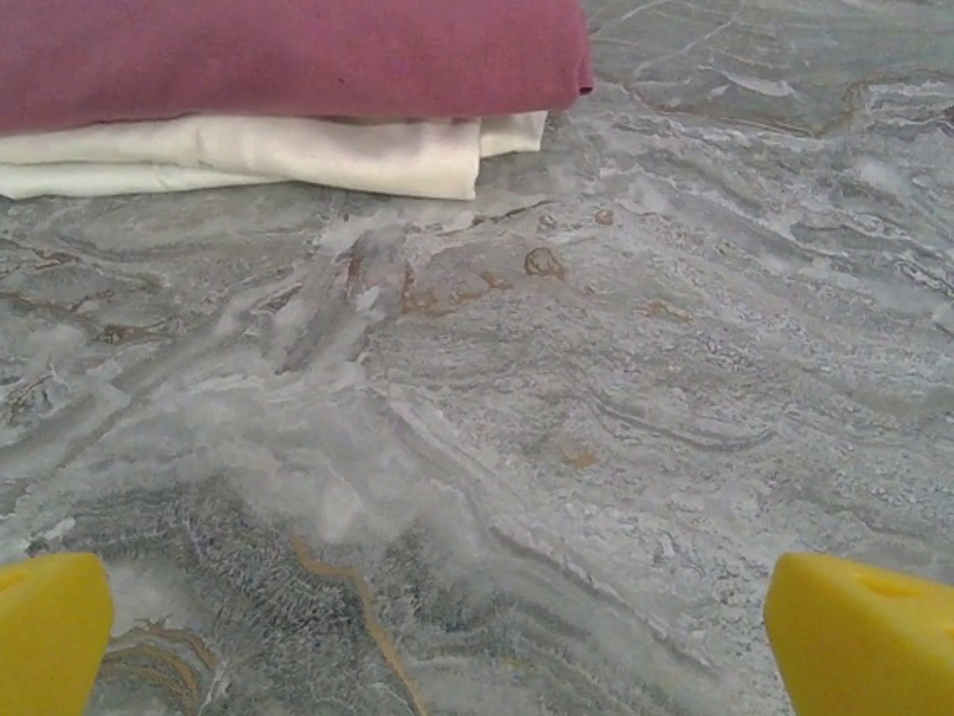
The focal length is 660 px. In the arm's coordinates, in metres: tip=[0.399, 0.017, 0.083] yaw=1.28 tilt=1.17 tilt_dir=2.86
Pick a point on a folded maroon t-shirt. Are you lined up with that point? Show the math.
Folded maroon t-shirt: pixel (252, 27)
Where the gripper would land if lowered vertically: (441, 704)
Gap right in the image ≈ -0.061 m
Gap up in the image ≈ 0.191 m
Image right, in the arm's axes = (cos(yaw), sin(yaw)) = (cos(1.28), sin(1.28)) = (0.287, 0.958)
Image up, in the arm's axes = (-sin(yaw), cos(yaw)) = (-0.958, 0.287)
Move = gap right × image right + gap up × image up = -0.061 × (0.287, 0.958) + 0.191 × (-0.958, 0.287) = (-0.200, -0.004) m
Goal = tip + move = (0.399, 0.017) + (-0.200, -0.004) = (0.199, 0.013) m
Length of the move = √((-0.200)² + (-0.004)²) = 0.200 m
Lined up (within 0.02 m)? 0.200 ≥ 0.02, so no
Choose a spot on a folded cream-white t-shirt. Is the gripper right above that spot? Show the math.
Folded cream-white t-shirt: pixel (235, 150)
Where the gripper would land if lowered vertically: (441, 704)
Gap right in the image ≈ -0.074 m
Gap up in the image ≈ 0.177 m
Image right, in the arm's axes = (cos(yaw), sin(yaw)) = (cos(1.28), sin(1.28)) = (0.287, 0.958)
Image up, in the arm's axes = (-sin(yaw), cos(yaw)) = (-0.958, 0.287)
Move = gap right × image right + gap up × image up = -0.074 × (0.287, 0.958) + 0.177 × (-0.958, 0.287) = (-0.191, -0.020) m
Goal = tip + move = (0.399, 0.017) + (-0.191, -0.020) = (0.208, -0.003) m
Length of the move = √((-0.191)² + (-0.020)²) = 0.192 m
Lined up (within 0.02 m)? 0.192 ≥ 0.02, so no
